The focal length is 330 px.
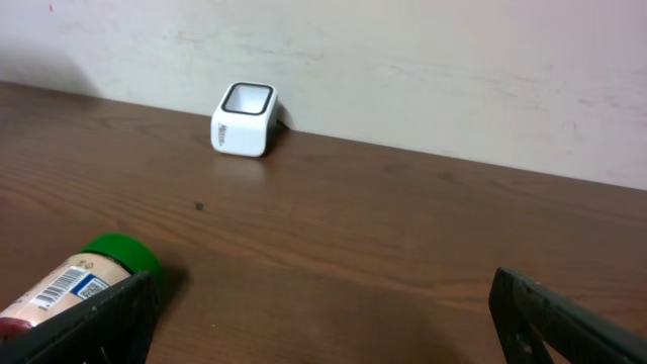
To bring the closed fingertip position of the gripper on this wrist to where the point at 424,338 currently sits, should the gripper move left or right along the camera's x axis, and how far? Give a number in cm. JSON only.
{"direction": "right", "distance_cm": 8.6}

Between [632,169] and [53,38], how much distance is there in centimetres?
107.9

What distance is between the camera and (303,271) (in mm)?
323

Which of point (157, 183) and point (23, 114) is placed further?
point (23, 114)

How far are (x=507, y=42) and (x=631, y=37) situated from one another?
0.153 m

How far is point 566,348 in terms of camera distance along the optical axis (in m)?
0.063

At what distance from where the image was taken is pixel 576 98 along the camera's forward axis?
1.620 ft

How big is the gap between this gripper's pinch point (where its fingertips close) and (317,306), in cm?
20.9

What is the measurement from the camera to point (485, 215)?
0.432 meters

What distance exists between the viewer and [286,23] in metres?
0.537

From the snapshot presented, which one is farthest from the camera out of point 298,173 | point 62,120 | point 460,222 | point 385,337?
point 62,120

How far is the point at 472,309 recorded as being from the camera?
11.80 inches

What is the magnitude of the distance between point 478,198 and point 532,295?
43.3 centimetres

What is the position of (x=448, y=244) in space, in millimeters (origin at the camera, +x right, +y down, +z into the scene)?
(147, 73, 377)

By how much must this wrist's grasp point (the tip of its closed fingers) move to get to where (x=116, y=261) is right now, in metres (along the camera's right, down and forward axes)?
(-0.147, 0.023, 0.140)

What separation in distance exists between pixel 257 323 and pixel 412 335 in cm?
13.0

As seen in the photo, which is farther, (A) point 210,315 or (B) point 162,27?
(B) point 162,27

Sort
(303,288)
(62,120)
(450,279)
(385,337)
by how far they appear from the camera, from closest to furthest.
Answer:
(385,337), (303,288), (450,279), (62,120)

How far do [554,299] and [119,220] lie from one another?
403 millimetres

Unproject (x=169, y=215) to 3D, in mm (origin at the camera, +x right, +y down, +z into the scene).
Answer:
(-175, 41, 378)

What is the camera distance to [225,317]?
27.1 centimetres

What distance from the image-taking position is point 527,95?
1.660 ft

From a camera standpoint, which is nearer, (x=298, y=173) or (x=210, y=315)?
(x=210, y=315)

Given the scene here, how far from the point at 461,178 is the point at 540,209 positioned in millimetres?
114

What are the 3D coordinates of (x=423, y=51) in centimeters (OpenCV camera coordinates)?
(16.0, -20.2, 51.0)

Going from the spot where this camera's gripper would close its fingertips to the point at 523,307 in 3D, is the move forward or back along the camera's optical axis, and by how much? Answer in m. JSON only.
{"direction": "back", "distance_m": 0.019}

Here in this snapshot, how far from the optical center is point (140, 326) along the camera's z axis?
0.291ft
